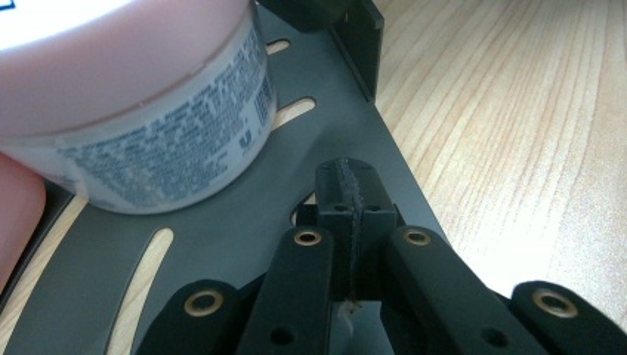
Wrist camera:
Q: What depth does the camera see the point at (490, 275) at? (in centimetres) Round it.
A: About 10 centimetres.
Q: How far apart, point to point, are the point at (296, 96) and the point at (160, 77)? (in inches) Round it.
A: About 3 inches.
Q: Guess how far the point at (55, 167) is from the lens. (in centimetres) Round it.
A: About 9 centimetres.
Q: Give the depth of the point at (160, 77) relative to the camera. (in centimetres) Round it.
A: About 7 centimetres.
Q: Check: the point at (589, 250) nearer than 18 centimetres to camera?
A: Yes.
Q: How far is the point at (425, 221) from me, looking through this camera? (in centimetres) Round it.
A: About 11 centimetres.
